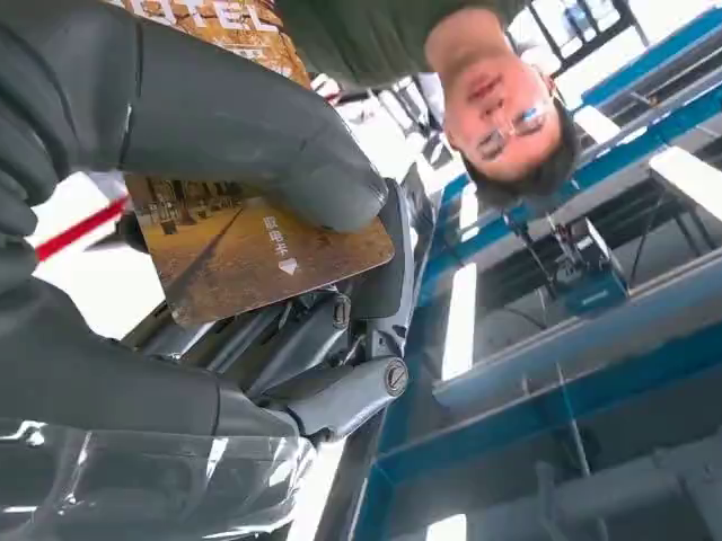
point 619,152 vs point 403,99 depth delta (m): 1.68
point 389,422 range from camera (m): 2.76
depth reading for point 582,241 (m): 2.18
